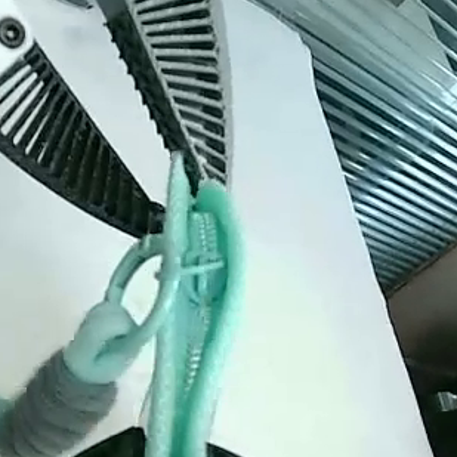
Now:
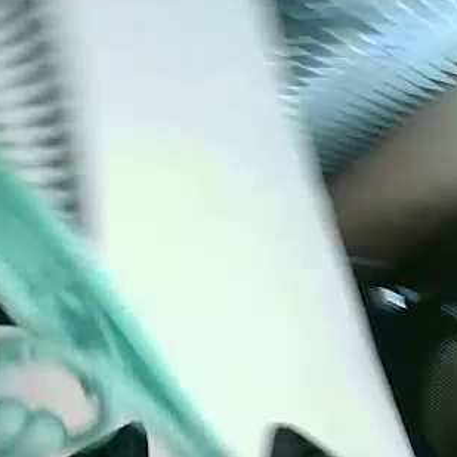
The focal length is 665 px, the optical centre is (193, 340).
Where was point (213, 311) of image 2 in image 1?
[270, 404]
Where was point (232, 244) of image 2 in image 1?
[291, 349]
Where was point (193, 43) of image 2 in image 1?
[270, 181]
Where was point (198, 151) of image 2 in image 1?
[268, 268]
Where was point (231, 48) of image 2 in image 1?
[302, 186]
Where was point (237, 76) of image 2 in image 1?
[306, 209]
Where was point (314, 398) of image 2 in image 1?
out of view
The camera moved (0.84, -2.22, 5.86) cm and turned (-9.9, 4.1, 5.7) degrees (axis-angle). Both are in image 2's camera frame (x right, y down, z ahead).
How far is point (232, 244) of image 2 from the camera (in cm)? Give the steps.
Same point in image 1: (291, 349)
Lens distortion: small
With the camera's turn undone = (291, 349) rotated by (9.9, -4.1, -5.7) degrees = (238, 226)
Parallax in y = 226 − 244 = -18 px
Pixels from centre = 226 − 340 = -114 px
Depth = (focal length × move down − pixels from centre × move ahead) ÷ parallax = (665 × (-2.22) − (-114) × 5.86) ÷ (-18) = (-1476.3 − (-668.04)) ÷ (-18) = -808.26 ÷ (-18) = 44.9 cm
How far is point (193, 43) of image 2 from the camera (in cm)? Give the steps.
Same point in image 1: (270, 181)
Lens distortion: small
With the camera's turn undone = (270, 181) rotated by (9.9, -4.1, -5.7) degrees = (202, 49)
Parallax in x = 202 − 193 = 9 px, too small to triangulate
Depth by eye ≈ 49.7 cm
